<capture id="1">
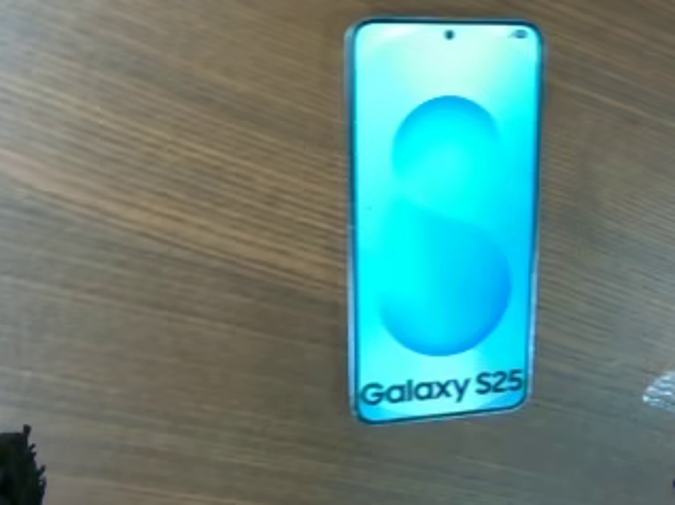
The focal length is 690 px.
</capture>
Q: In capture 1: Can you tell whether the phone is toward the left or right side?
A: right
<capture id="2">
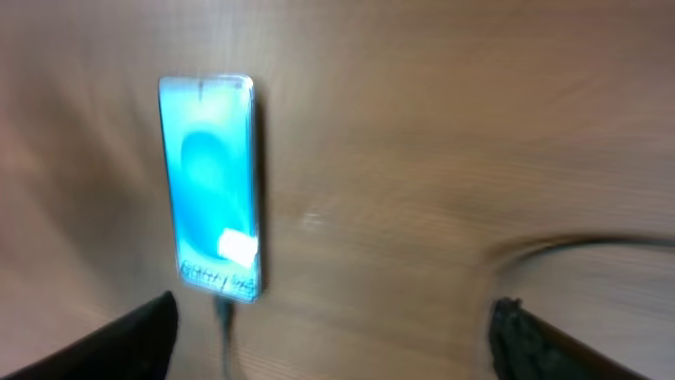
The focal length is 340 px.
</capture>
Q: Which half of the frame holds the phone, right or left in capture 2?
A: left
